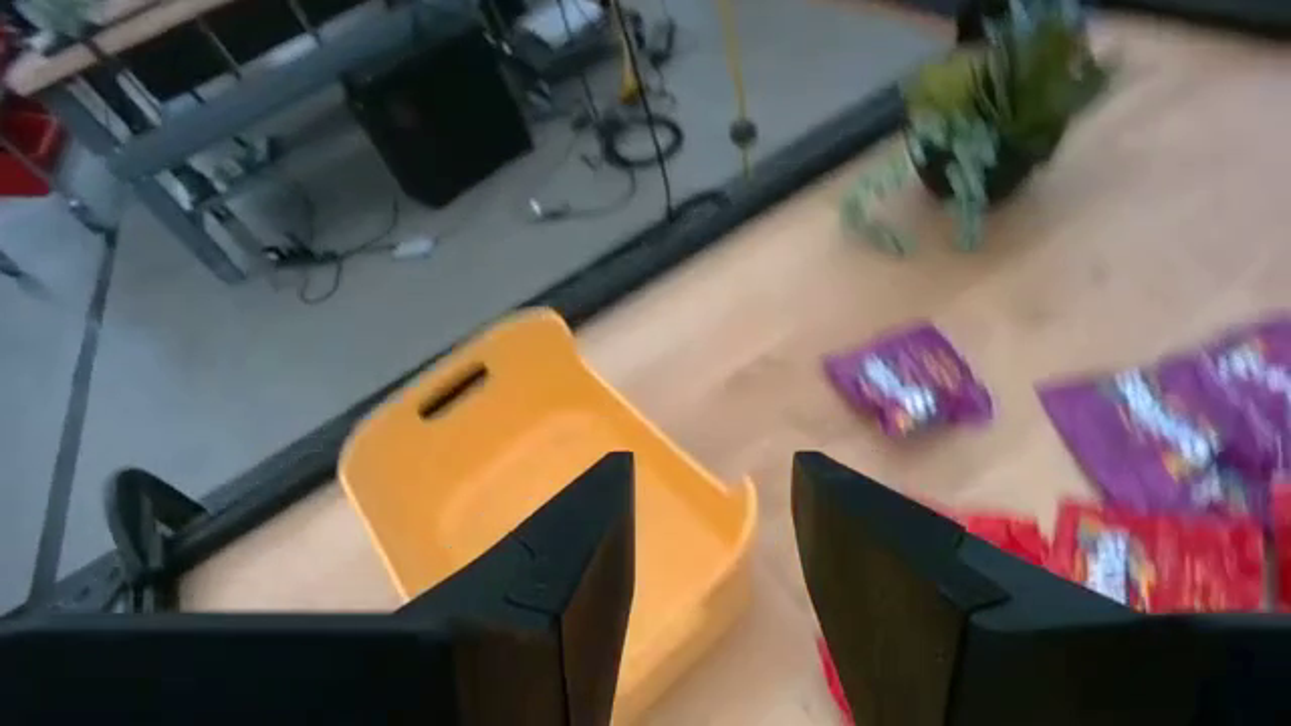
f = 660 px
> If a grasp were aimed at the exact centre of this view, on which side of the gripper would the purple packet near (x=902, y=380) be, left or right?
Right
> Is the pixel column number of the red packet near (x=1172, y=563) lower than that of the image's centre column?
No
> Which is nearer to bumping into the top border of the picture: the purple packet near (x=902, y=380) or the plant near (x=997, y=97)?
The plant
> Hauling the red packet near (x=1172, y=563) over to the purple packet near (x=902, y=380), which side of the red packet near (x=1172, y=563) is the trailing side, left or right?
Right
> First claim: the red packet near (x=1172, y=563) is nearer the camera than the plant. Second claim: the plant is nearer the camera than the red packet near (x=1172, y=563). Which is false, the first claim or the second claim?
The second claim
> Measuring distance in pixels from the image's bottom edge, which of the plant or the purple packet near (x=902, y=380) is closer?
The purple packet
